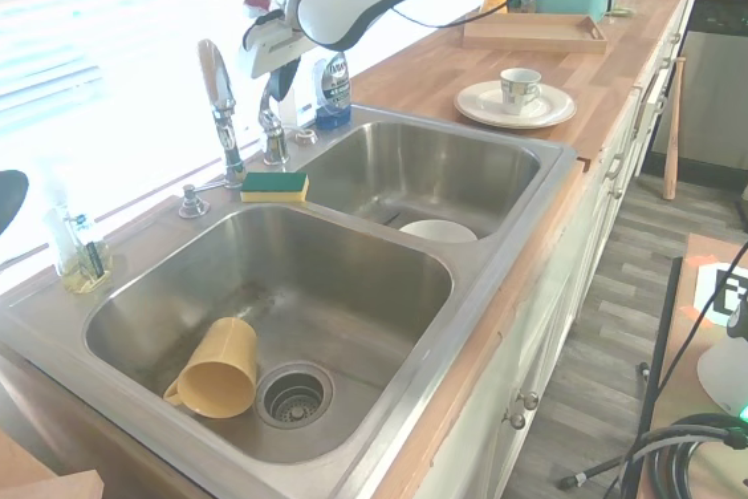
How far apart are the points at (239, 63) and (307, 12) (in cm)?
18.7
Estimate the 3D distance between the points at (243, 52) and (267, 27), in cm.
5.0
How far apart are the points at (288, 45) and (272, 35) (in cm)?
5.3
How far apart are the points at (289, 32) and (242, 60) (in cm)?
8.1
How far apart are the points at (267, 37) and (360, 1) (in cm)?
19.2
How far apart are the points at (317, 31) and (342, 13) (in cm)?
4.0
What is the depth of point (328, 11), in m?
0.60
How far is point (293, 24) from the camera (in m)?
0.74
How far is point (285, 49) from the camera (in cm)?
78.9
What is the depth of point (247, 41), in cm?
72.5
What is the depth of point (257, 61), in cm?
75.1
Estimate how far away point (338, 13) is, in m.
0.60
